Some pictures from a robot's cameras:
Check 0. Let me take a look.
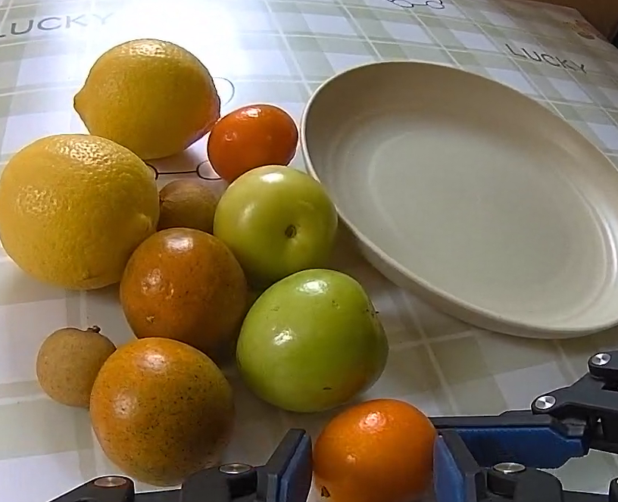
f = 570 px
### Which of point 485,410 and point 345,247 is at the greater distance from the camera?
Of point 485,410 and point 345,247, the camera is farther from point 345,247.

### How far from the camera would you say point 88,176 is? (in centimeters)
Point 88,176 appears at a camera distance of 18.0 cm.

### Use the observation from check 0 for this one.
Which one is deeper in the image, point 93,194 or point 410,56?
Between point 410,56 and point 93,194, the one lying at greater depth is point 410,56.

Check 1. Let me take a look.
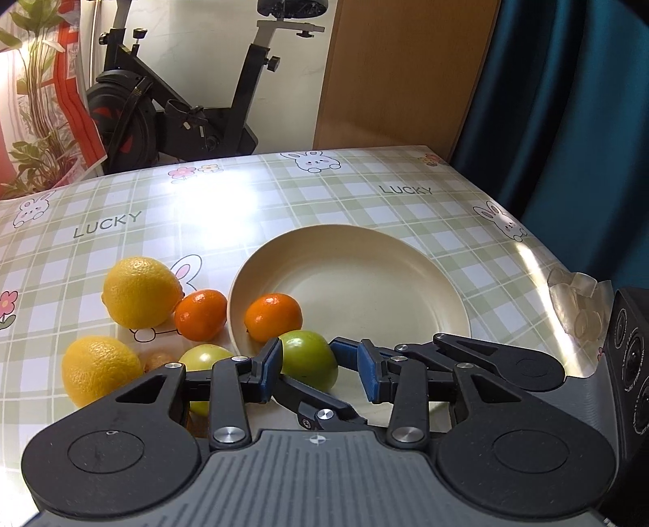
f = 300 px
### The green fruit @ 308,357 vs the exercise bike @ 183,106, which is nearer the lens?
When the green fruit @ 308,357 and the exercise bike @ 183,106 are compared by distance to the camera, the closer is the green fruit.

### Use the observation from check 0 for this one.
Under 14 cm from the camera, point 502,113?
nope

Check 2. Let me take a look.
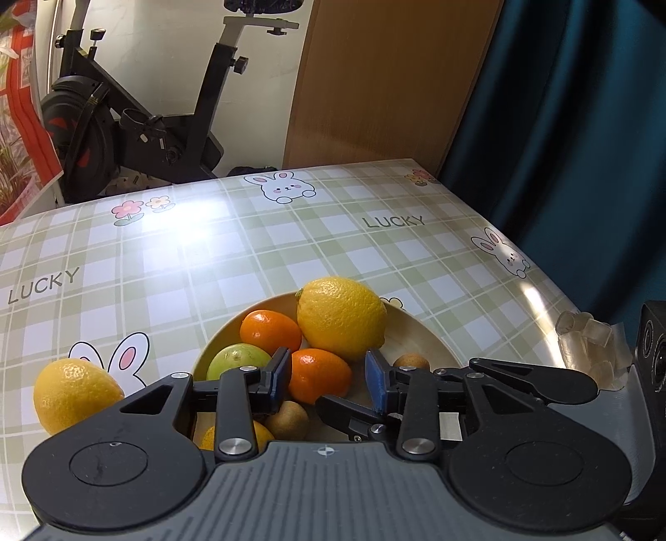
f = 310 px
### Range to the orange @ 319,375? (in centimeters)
The photo places the orange @ 319,375 at a depth of 17.9 cm.

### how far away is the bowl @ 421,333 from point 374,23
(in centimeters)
The real-world distance between point 374,23 and the bowl @ 421,333 is approximately 48.4 cm.

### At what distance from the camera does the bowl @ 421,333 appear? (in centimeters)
Measured from the camera, the bowl @ 421,333 is 23.3 cm away.

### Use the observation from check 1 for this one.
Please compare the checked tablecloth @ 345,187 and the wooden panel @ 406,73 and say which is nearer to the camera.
Between the checked tablecloth @ 345,187 and the wooden panel @ 406,73, the lens is nearest to the checked tablecloth.

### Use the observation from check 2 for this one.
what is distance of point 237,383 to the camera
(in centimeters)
From the lens, point 237,383 is about 9.2 cm away.

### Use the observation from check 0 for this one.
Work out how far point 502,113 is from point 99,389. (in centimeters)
Straight-line distance, point 502,113 to point 99,389: 28.9 cm.

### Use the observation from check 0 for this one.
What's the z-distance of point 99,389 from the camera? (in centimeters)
As far as I can tell, point 99,389 is 14.8 cm from the camera.

